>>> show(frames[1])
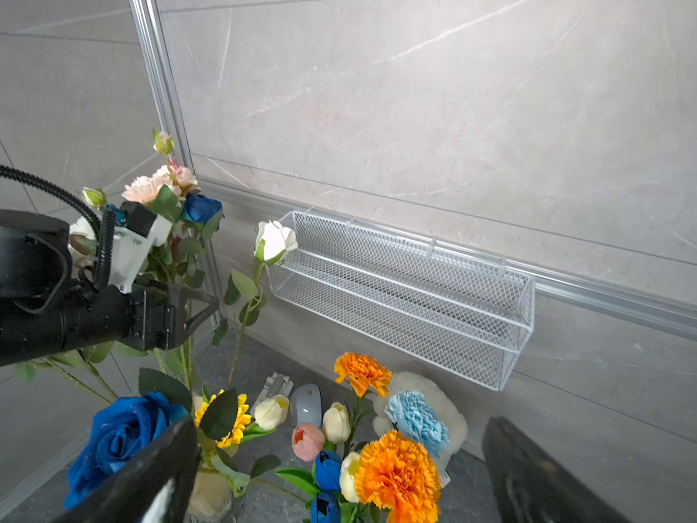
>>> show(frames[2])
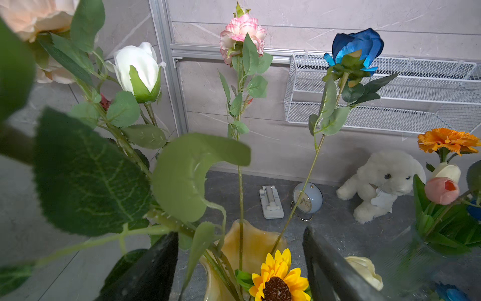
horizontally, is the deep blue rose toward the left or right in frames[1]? left
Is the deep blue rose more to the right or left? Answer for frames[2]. right
